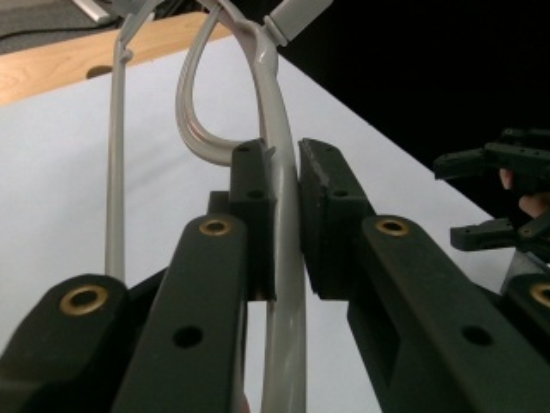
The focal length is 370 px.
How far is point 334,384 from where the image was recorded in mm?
306

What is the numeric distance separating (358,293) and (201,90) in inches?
17.24

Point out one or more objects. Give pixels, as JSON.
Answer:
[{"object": "hanger", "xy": [277, 110]}]

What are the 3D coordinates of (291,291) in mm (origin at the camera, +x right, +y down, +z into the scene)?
(4, 21, 91)

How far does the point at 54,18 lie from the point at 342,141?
1638 mm

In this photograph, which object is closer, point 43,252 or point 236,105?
point 43,252

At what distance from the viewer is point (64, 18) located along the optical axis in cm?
158.0

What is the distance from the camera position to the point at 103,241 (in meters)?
0.310

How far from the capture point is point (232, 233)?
0.246ft

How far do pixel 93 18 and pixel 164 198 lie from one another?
5.592 feet

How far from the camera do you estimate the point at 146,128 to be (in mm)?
402

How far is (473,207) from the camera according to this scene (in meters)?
0.521

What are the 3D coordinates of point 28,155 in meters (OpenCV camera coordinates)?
(-0.227, -0.047, 0.334)

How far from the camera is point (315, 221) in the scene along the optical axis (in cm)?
8.9

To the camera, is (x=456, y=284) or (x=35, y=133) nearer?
(x=456, y=284)

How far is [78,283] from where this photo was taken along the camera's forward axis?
0.064 meters

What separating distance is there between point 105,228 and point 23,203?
0.231 feet

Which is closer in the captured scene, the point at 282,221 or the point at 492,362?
the point at 492,362
